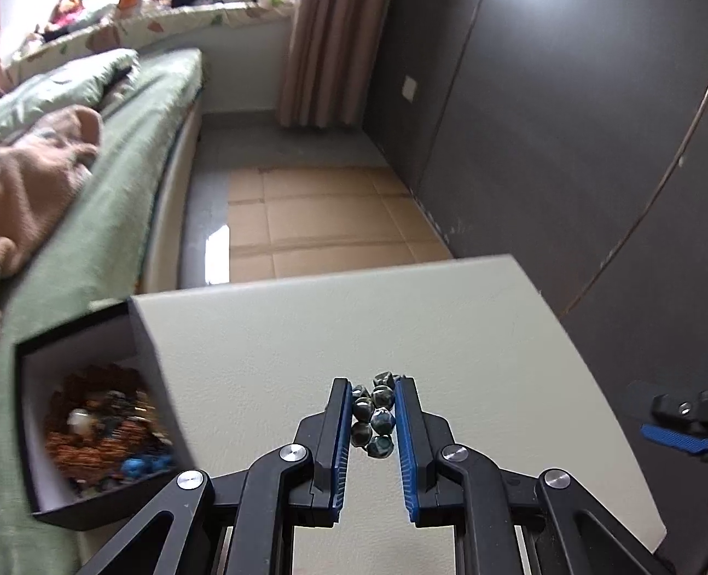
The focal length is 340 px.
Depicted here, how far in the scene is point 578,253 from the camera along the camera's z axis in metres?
0.59

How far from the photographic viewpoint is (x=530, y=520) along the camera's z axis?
0.06 m

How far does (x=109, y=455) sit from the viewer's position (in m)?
0.13

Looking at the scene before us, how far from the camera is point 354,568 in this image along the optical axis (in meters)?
0.14

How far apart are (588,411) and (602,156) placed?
531 mm

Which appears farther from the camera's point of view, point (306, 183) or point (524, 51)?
point (306, 183)

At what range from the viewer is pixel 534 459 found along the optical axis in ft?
0.66

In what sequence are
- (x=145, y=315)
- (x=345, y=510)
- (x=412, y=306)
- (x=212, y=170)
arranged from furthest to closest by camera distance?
(x=212, y=170)
(x=412, y=306)
(x=145, y=315)
(x=345, y=510)

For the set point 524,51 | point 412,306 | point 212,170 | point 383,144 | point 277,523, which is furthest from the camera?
point 383,144

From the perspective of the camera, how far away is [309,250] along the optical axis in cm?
95.8

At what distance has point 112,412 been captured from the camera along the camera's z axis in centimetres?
15.3

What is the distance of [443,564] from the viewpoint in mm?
148

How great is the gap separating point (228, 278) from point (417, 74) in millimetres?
991

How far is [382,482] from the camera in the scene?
0.18 meters

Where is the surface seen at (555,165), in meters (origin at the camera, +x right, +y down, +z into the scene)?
(0.438, -0.274, 0.610)

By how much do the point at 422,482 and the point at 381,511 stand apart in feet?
0.44

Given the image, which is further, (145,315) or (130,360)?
(145,315)

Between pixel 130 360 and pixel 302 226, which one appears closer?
pixel 130 360

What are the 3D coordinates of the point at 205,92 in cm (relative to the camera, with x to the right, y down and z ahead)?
(-70.1, -91.5, 127.9)

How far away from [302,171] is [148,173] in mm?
837

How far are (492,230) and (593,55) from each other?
54.1 cm

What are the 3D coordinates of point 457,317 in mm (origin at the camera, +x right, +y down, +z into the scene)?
(90, 26, 284)

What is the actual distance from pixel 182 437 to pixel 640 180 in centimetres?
72.7
